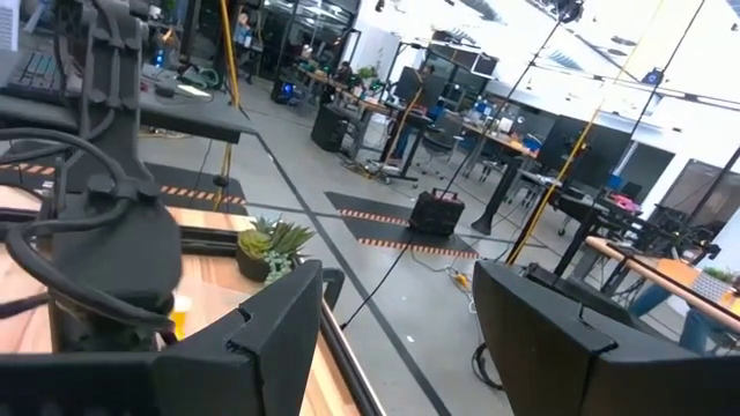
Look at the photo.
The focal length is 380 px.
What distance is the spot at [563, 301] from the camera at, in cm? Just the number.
7.7
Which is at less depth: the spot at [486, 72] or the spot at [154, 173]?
spot at [154, 173]
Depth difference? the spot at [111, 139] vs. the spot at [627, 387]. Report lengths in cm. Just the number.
25.5
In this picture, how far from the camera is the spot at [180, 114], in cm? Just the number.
101.6
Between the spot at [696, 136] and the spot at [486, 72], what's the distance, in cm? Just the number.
254.6
